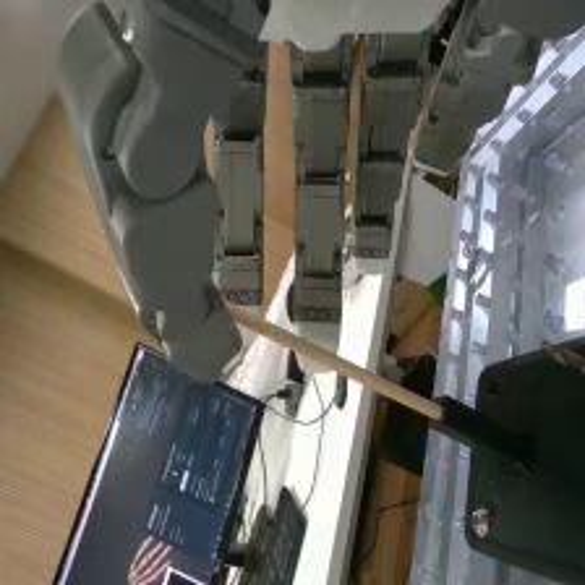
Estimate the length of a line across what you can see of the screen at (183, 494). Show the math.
Physical size ≈ 33.2 cm
Edge pixels: (94, 463), (237, 513)
Size in pixels = √((237 − 94)² + (513 − 463)²) = 151 px
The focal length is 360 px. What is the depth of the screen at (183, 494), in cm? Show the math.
Distance = focal length × physical size / size in pixels = 360 × 33.2 / 151 = 79.2 cm
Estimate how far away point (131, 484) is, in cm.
79.1
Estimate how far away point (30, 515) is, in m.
2.096
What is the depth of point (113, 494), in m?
0.785
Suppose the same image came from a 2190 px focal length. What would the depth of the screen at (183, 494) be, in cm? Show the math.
Distance = focal length × physical size / size in pixels = 2190 × 33.2 / 151 = 481.5 cm
